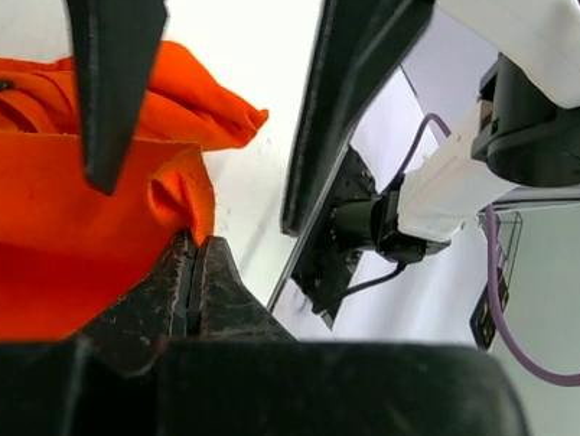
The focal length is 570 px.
Of the spot at pixel (67,425) and the spot at pixel (482,26), the one in front from the camera's view is the spot at pixel (67,425).
The z-distance from the camera to the spot at pixel (362,134) is 30.4 in.
Comparing the spot at pixel (68,78) and the spot at pixel (248,391), the more distant object is the spot at pixel (68,78).
In this photo, of the spot at pixel (244,334) and the spot at pixel (220,160), the more distant one is the spot at pixel (220,160).
